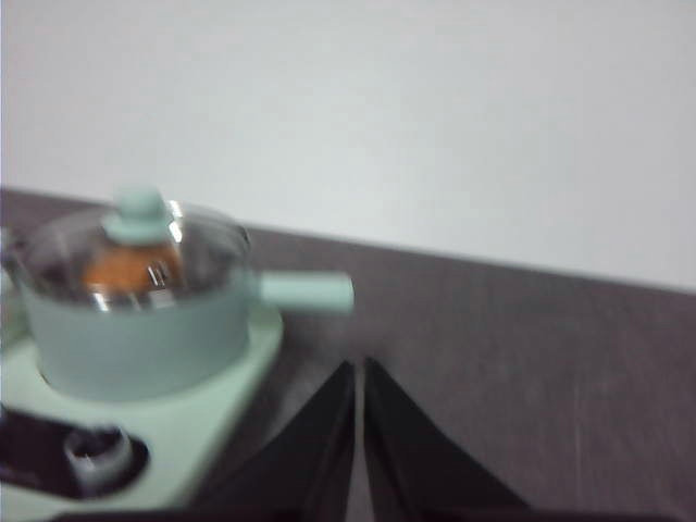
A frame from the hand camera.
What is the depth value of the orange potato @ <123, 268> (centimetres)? around 34.5 cm
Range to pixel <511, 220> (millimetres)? around 722 mm
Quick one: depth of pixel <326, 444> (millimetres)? around 82 mm
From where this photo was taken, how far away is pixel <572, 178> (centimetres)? around 68.4 cm
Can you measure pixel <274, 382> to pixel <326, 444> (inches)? around 15.2 in
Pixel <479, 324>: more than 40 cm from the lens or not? yes
